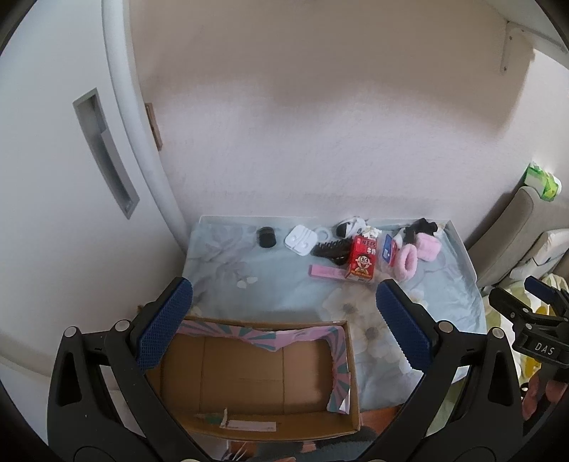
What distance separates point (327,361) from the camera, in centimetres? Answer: around 34.0 cm
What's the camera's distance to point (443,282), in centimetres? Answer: around 45.5 cm
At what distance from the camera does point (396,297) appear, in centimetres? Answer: around 8.7 cm
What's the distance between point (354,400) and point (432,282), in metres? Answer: around 0.378 m
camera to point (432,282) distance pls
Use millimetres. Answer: around 456 mm
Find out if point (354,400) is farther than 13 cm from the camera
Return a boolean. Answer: true
